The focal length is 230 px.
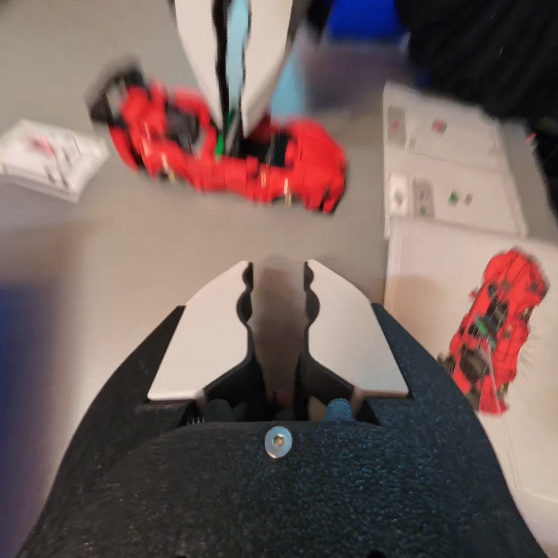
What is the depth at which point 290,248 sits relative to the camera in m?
0.178

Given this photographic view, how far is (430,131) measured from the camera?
9.59 inches

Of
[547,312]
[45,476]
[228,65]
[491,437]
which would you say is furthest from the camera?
[228,65]

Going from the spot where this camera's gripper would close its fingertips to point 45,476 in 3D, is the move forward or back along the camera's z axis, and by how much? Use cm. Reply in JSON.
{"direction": "back", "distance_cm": 2.9}

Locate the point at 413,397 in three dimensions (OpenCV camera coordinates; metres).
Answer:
(0.035, 0.031, 0.062)

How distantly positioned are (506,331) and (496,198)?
134 millimetres

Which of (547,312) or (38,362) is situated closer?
(38,362)

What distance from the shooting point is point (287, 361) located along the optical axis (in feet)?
0.485

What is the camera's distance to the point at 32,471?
0.379 feet

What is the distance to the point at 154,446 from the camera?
4.9 centimetres

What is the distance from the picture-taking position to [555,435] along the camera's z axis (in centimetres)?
14.3

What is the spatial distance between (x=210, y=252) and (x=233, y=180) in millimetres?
54

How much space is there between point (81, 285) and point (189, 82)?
0.717 feet

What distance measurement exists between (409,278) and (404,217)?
0.163 ft

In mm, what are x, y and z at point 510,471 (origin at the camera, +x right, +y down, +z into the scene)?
(132, 110, 134)

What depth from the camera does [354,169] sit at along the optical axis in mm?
214

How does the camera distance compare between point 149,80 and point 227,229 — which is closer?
point 227,229

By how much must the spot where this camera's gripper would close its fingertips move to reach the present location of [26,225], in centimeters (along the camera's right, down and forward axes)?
(-17.4, -2.8, 1.7)

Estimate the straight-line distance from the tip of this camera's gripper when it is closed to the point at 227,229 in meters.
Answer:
0.059

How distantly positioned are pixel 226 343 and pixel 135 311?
0.338ft

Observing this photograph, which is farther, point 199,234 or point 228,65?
point 228,65

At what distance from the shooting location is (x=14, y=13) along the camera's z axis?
24.2cm

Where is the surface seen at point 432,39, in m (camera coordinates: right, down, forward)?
(0.142, -0.223, 0.218)

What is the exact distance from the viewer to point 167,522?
4.0 cm

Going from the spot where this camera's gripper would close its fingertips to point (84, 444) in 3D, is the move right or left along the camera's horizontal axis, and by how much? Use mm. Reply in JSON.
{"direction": "left", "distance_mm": 44}

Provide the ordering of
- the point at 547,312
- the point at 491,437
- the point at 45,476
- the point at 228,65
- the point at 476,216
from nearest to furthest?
the point at 45,476 → the point at 491,437 → the point at 547,312 → the point at 476,216 → the point at 228,65

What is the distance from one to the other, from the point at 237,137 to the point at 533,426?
0.270 metres
